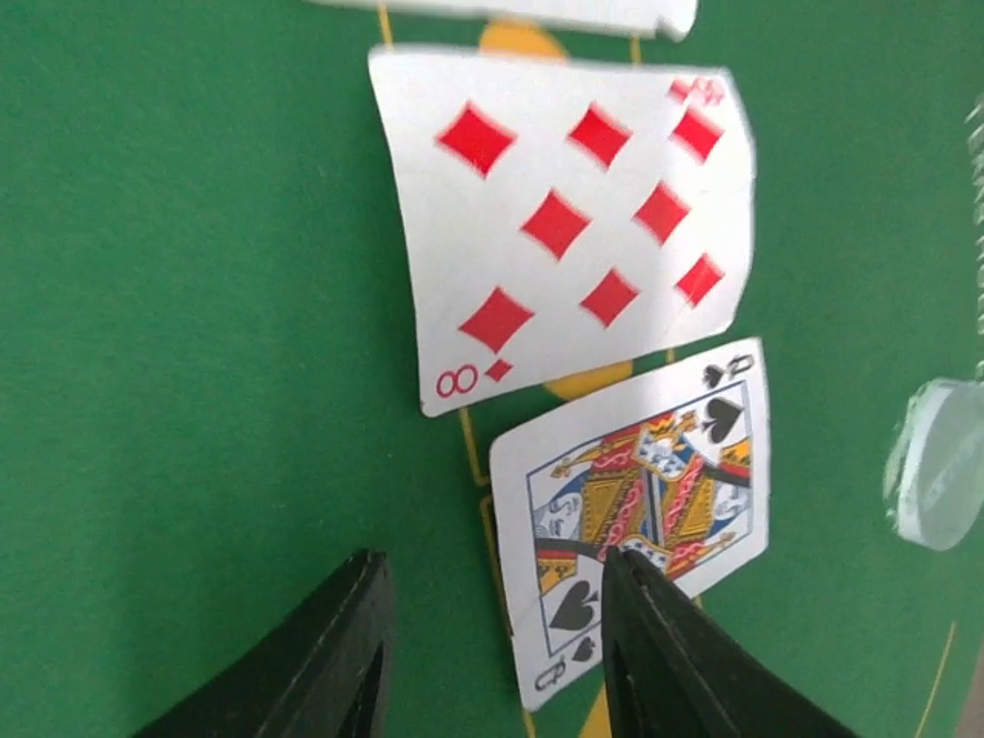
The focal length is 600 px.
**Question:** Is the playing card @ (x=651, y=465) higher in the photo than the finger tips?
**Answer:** Yes.

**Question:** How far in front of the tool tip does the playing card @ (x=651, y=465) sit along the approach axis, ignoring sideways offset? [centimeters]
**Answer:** Along the gripper's pointing direction, the playing card @ (x=651, y=465) lies ahead of the fingertips by 4.3 cm.

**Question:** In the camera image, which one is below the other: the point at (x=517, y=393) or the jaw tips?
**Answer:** The jaw tips appear below the point at (x=517, y=393) in the camera image.

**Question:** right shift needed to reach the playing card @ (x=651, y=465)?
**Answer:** Yes

